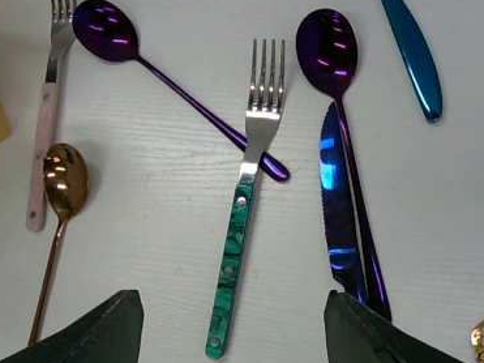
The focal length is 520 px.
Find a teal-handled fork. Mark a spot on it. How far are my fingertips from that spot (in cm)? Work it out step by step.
Where the fingertips would meet: at (230, 302), depth ≈ 14.9 cm
Teal-handled fork: at (265, 105), depth ≈ 35.2 cm
Ahead = object depth - fingertip depth = 35.2 - 14.9 = 20.3 cm
Right of the fingertips ≈ 2.4 cm
Down from the fingertips ≈ -10.6 cm
Distance = √(ahead² + right² + down²) = √(20.3² + 2.4² + (-10.6)²) = 23.0 cm
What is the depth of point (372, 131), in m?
0.333
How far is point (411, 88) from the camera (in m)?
0.331
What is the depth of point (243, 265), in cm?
34.1
